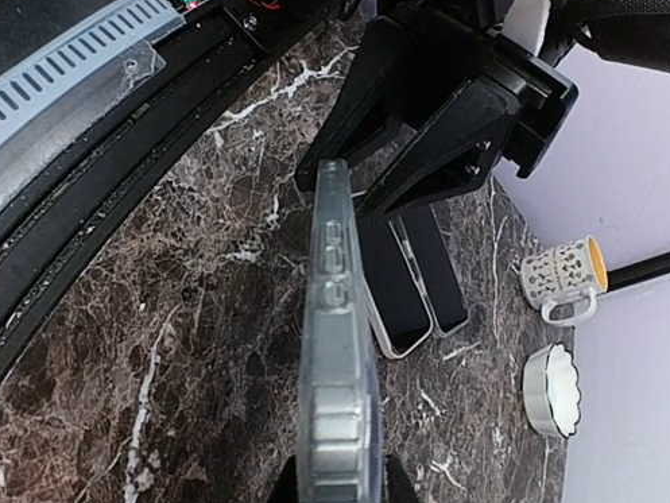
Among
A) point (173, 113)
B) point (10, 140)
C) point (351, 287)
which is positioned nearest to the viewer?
point (351, 287)

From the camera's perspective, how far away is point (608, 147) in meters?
0.652

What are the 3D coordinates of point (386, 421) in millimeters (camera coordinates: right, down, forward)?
(44, 146, 378)

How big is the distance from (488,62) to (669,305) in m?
0.797

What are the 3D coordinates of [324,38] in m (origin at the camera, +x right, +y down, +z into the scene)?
(-0.013, -0.241, 0.485)

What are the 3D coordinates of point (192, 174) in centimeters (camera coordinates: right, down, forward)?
(-10.2, -5.4, 31.5)

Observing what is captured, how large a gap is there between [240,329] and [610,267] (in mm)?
813

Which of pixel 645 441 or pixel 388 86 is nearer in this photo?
pixel 388 86

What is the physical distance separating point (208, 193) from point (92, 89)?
0.368 feet

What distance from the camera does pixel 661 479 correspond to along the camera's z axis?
0.518 m

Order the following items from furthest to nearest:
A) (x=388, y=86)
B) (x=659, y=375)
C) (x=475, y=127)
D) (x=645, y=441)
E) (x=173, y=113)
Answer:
1. (x=659, y=375)
2. (x=645, y=441)
3. (x=173, y=113)
4. (x=388, y=86)
5. (x=475, y=127)

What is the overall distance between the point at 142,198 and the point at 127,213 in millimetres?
16

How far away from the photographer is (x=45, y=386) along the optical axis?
0.208 meters

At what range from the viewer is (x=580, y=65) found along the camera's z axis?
573mm

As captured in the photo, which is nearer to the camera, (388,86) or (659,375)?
(388,86)

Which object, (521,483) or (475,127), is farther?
(521,483)

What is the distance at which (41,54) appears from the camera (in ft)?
0.808

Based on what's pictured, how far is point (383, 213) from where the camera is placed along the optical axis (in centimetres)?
18.0

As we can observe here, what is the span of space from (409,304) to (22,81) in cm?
36.6

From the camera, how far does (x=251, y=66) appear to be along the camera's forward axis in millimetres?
396

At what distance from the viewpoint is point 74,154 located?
253 millimetres

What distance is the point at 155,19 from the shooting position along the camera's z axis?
12.65 inches

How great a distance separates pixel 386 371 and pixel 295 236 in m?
0.144
